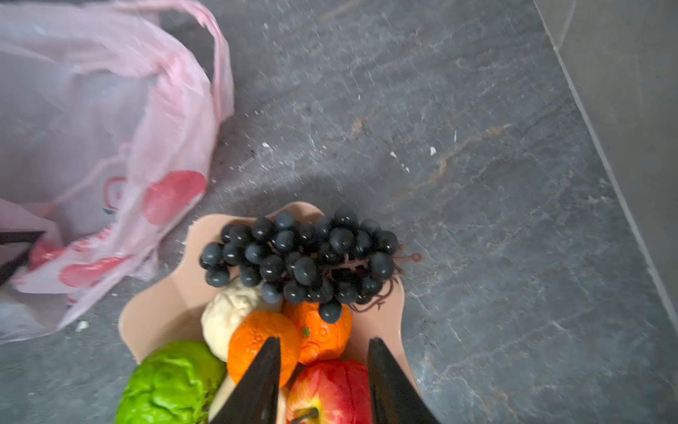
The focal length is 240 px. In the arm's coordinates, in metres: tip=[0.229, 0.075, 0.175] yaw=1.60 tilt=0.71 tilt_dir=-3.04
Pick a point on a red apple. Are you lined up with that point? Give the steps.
Red apple: pixel (330, 387)
Where the gripper would land if it went straight down: (329, 314)
Gap right in the image ≈ 0.001 m
Gap up in the image ≈ -0.046 m
Image right, in the arm's axes = (cos(yaw), sin(yaw)) = (cos(1.60), sin(1.60)) = (-0.029, 1.000)
Image up, in the arm's axes = (-sin(yaw), cos(yaw)) = (-1.000, -0.029)
Move = gap right · image right + gap up · image up = 0.001 · (-0.029, 1.000) + (-0.046) · (-1.000, -0.029) = (0.046, 0.002) m
Target = tip + move = (0.229, 0.075) + (0.046, 0.002) = (0.275, 0.077) m
Distance to move = √(0.046² + 0.002²) = 0.046 m
Lined up (within 0.02 m)? 0.046 ≥ 0.02, so no
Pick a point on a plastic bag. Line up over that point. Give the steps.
Plastic bag: pixel (114, 111)
Where the gripper would land if it went straight down: (329, 314)
Gap right in the image ≈ -0.299 m
Gap up in the image ≈ 0.237 m
Image right, in the arm's axes = (cos(yaw), sin(yaw)) = (cos(1.60), sin(1.60)) = (-0.029, 1.000)
Image up, in the arm's axes = (-sin(yaw), cos(yaw)) = (-1.000, -0.029)
Move = gap right · image right + gap up · image up = -0.299 · (-0.029, 1.000) + 0.237 · (-1.000, -0.029) = (-0.228, -0.306) m
Target = tip + move = (0.229, 0.075) + (-0.228, -0.306) = (0.001, -0.231) m
Distance to move = √((-0.228)² + (-0.306)²) = 0.382 m
Lined up before moving (within 0.02 m)? 0.382 ≥ 0.02, so no
